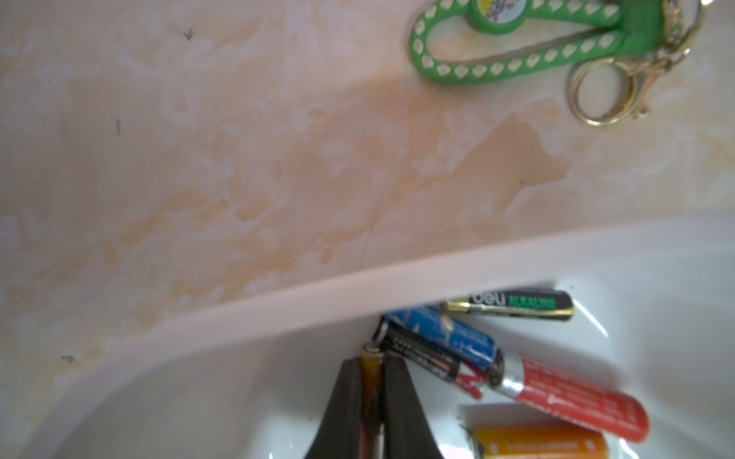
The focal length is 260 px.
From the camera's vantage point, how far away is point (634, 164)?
0.099m

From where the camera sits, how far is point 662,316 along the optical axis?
97 mm

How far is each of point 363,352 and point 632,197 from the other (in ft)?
0.388

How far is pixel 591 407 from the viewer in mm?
87

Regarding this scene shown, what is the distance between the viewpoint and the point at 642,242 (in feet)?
0.322

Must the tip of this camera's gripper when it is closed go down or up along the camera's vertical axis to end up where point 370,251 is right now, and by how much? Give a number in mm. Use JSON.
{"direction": "up", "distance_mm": 41}

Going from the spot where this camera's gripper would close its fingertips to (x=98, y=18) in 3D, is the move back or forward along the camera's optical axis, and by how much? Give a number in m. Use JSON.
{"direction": "forward", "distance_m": 0.018}

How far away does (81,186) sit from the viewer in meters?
0.112

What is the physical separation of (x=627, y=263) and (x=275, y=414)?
0.149 meters

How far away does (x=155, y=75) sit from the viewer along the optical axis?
0.111 meters

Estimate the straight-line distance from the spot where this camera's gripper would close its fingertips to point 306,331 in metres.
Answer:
0.030

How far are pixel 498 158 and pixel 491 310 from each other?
2.16 inches

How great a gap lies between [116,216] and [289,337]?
0.090 meters

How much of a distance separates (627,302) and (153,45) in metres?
0.217

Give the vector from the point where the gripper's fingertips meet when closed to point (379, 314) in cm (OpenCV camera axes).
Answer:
(0.4, -1.8, 0.7)

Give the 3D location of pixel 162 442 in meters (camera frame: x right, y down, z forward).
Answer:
(-0.087, 0.084, 0.107)

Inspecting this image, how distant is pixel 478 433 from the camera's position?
0.097m

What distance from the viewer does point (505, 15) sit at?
0.097 metres

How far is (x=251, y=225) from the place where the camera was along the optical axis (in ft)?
0.351

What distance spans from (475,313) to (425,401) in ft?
0.122

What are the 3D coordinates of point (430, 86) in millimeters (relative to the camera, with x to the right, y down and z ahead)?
(24, -53, 104)

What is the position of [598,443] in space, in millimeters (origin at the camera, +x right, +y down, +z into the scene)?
(81, 73, 92)
